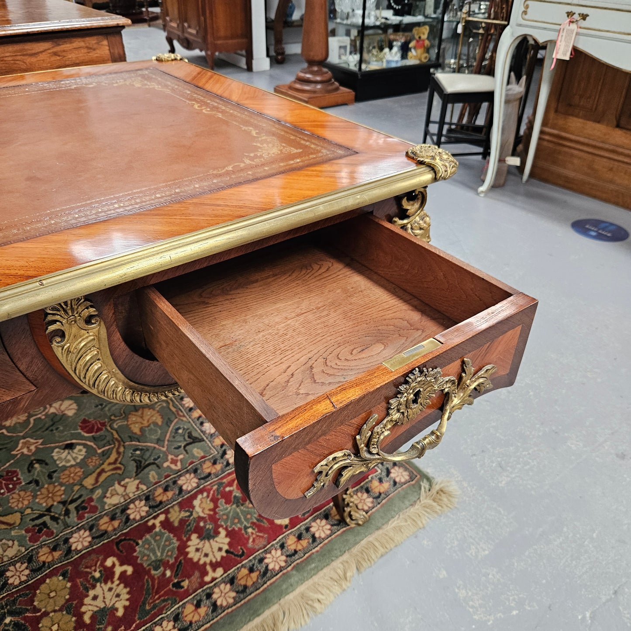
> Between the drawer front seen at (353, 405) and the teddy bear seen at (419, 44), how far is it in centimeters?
288.6 cm
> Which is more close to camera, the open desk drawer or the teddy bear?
the open desk drawer
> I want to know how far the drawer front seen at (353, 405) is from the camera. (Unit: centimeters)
83.2 cm
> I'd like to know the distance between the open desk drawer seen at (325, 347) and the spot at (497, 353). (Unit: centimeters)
20.6 cm
